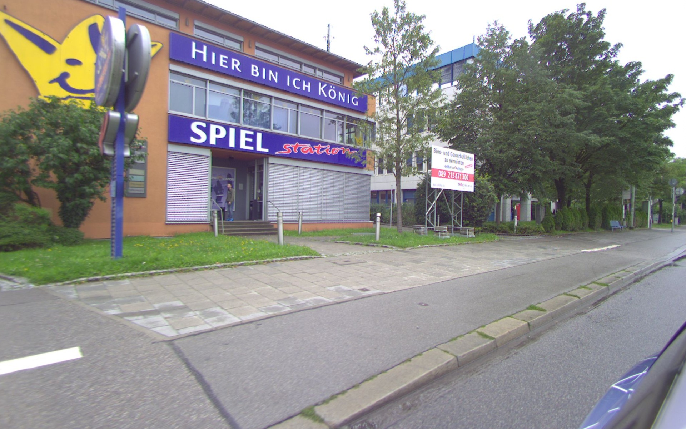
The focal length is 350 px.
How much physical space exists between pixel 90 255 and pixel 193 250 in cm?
196

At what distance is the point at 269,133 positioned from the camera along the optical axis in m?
16.8

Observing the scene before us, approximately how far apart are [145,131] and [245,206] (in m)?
6.21

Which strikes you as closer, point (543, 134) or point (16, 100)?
point (16, 100)

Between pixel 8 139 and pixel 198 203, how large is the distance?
6615mm

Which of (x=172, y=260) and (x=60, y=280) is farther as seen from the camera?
(x=172, y=260)

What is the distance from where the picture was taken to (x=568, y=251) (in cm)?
1181

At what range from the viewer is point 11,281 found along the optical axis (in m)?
5.40

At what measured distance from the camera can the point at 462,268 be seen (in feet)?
25.8

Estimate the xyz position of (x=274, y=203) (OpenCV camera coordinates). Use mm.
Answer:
(-3107, -333, 17244)

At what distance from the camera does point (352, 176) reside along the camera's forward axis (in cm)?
2057

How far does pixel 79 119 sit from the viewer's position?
9.15 meters

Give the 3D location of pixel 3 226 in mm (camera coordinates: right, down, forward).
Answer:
(-7924, 353, 8378)

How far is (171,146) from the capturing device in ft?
46.3

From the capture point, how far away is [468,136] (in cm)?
2146

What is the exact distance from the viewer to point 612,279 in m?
7.41

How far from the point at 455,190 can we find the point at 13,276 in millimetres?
14558

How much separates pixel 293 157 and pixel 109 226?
27.7 ft

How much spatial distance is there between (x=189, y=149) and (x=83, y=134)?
539cm

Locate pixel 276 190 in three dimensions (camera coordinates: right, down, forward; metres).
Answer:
(-3.01, -0.96, 17.33)

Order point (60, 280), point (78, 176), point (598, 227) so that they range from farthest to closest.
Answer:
point (598, 227), point (78, 176), point (60, 280)

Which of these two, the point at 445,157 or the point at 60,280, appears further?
the point at 445,157

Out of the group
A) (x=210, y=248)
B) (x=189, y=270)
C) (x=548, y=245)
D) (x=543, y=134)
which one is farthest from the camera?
(x=543, y=134)
